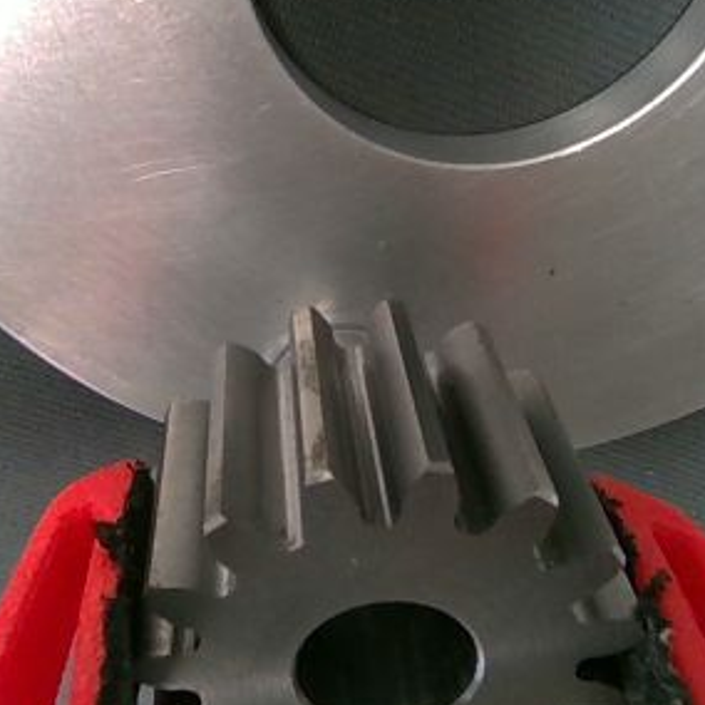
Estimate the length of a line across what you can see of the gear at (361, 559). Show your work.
Actual size ≈ 3.6 cm
Edge pixels: (153, 554), (622, 567)
Apparent size = √((622 - 153)² + (567 - 554)²) = 469 px
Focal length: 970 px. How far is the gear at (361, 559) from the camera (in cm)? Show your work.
Distance = focal length × actual size / apparent size = 970 × 3.6 / 469 = 7.4 cm
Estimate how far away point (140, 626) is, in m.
0.078
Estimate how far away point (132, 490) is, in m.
0.088
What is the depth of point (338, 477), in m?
0.070
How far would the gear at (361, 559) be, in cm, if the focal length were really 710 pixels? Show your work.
Distance = focal length × actual size / apparent size = 710 × 3.6 / 469 = 5.4 cm
